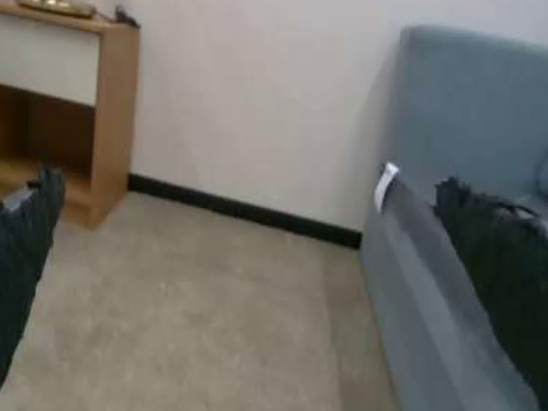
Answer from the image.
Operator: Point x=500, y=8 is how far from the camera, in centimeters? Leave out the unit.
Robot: 140
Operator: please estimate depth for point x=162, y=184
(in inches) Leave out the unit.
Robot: 60
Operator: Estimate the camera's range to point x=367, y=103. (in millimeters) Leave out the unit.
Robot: 1467
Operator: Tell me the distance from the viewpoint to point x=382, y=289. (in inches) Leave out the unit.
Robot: 44
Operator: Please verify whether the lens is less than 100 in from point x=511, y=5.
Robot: Yes.
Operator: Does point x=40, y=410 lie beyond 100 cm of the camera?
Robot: No.
